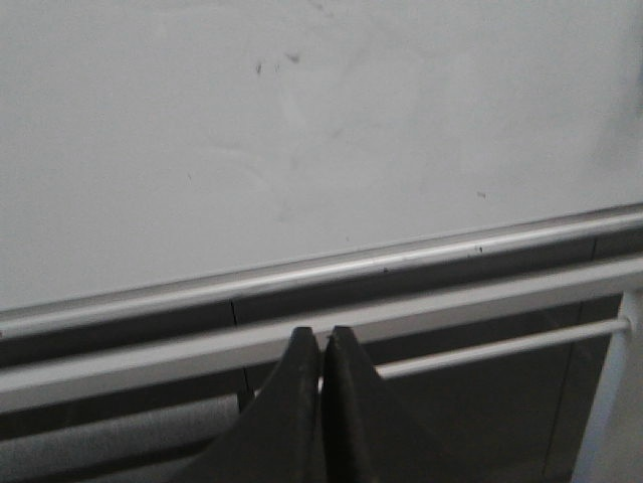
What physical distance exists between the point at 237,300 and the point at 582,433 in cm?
35.8

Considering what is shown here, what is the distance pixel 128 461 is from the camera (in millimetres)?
335

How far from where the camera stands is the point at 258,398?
0.08 metres

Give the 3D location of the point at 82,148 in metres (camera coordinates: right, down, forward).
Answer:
(-0.116, -0.035, 0.242)

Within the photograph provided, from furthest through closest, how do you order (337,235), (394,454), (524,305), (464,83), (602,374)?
1. (602,374)
2. (524,305)
3. (337,235)
4. (464,83)
5. (394,454)

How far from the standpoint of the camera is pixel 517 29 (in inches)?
10.13

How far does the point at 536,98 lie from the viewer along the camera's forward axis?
0.908 ft

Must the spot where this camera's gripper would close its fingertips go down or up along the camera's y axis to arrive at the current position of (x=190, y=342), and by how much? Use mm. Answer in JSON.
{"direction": "down", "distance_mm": 42}

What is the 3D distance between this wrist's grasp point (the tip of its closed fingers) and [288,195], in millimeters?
165

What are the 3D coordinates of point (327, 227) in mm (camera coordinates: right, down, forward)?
(3, 4, 288)

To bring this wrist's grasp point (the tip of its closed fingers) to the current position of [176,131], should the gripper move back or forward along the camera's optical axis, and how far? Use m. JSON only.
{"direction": "forward", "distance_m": 0.130}

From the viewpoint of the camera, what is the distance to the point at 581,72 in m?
0.28

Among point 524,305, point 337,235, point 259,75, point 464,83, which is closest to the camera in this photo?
point 259,75

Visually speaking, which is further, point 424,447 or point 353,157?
point 353,157

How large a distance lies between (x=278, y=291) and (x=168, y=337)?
0.08m

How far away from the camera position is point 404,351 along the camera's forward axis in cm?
35.4

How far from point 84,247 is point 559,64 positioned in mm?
273

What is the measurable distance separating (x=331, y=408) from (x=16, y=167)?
0.712 ft

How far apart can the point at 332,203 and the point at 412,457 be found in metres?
0.22

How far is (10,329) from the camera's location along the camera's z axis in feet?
0.90

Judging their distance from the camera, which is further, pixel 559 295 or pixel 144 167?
pixel 559 295

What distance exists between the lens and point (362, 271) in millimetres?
301

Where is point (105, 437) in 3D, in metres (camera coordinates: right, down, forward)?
(-0.141, 0.140, 0.325)

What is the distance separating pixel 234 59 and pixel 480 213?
171 millimetres

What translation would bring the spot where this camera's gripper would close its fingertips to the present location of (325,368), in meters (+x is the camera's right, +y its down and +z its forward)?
(0.001, -0.004, -0.017)

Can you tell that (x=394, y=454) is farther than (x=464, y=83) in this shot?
No

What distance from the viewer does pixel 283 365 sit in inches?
3.60
